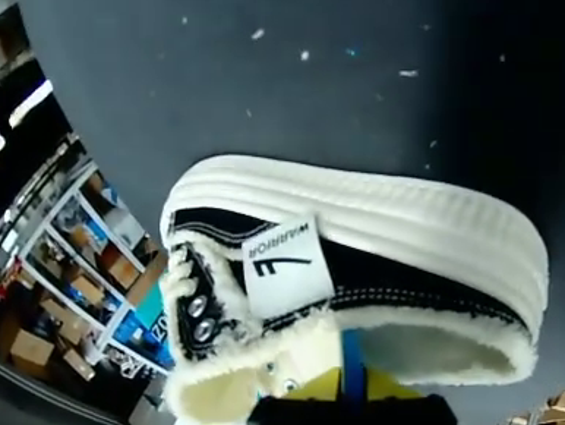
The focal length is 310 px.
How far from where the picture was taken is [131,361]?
3.351 metres

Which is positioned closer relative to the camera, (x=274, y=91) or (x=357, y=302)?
(x=357, y=302)

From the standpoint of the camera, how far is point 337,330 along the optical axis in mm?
94

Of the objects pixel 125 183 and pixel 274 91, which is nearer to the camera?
pixel 274 91

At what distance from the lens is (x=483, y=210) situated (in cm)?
9.0

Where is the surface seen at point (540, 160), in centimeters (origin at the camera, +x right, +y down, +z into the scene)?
(7.8, -1.9, 7.0)

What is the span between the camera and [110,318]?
9.443ft

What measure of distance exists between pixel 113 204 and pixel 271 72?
2821 millimetres

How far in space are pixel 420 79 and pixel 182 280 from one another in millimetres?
146

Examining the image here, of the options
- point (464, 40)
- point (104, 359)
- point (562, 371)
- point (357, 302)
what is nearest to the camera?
point (464, 40)

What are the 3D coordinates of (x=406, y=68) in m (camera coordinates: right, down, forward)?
(0.035, -0.046, 0.082)

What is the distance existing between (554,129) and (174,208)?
208 millimetres

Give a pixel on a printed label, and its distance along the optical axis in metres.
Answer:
[286, 267], 0.113 metres

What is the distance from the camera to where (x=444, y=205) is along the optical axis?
97 millimetres

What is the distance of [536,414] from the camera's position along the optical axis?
2.442 feet

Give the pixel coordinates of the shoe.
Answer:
(357, 242)

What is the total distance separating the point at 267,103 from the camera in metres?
0.132

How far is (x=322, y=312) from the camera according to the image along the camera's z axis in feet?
0.310

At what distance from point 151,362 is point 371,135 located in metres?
4.193
